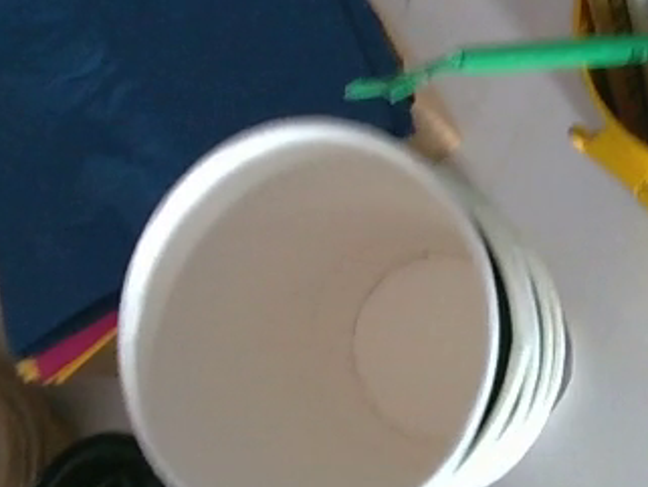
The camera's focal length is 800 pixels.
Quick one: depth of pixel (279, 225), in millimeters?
213 millimeters or so.
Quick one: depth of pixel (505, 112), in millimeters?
335 millimeters or so.
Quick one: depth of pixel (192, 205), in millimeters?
193 millimeters or so.
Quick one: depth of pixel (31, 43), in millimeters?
368 millimeters or so.
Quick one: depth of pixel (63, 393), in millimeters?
411 millimeters or so.
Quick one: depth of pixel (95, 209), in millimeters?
337 millimeters or so.
